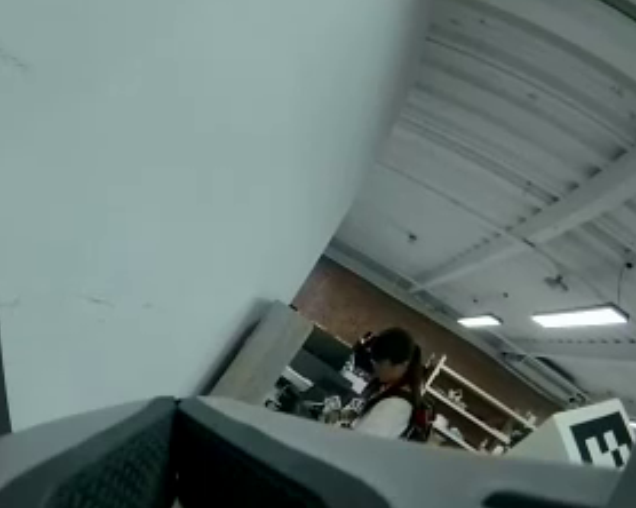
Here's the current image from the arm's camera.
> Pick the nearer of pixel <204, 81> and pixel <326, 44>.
Pixel <204, 81>.
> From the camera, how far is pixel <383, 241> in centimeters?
473.5cm or so.
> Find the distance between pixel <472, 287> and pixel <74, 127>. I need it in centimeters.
They're about 477.8cm apart.
